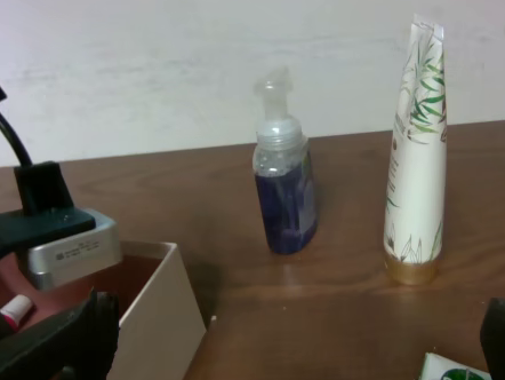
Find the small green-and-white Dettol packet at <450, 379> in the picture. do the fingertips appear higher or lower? higher
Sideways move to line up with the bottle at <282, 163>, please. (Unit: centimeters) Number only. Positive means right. -1.5
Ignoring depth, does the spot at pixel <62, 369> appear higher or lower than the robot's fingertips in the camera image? lower
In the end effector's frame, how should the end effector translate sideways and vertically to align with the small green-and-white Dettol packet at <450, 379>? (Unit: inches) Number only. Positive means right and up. +3.5, -4.7
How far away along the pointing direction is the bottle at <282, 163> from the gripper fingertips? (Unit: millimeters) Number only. 235
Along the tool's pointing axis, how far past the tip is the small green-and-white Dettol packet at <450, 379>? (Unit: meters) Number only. 0.079
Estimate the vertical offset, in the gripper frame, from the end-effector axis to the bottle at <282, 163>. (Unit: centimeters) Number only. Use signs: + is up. -4.3
